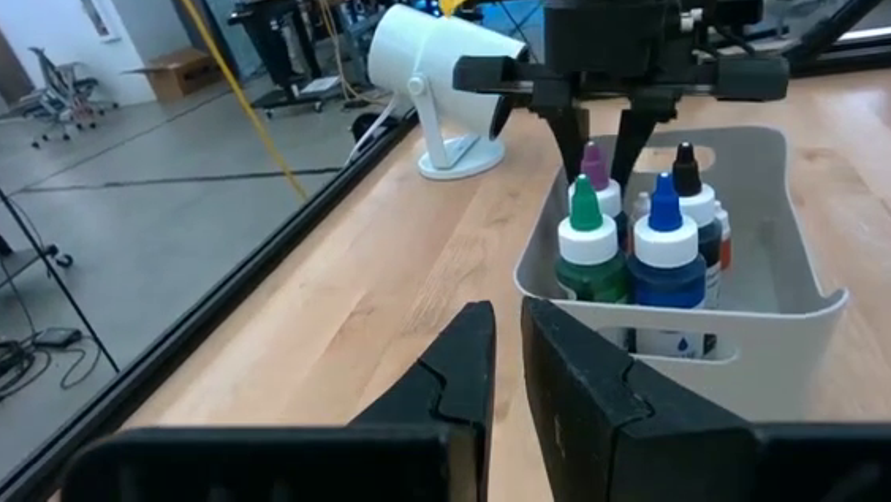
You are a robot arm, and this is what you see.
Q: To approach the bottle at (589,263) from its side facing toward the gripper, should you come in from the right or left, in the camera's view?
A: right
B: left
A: B: left
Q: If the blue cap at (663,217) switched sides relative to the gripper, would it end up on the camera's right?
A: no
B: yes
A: A: no
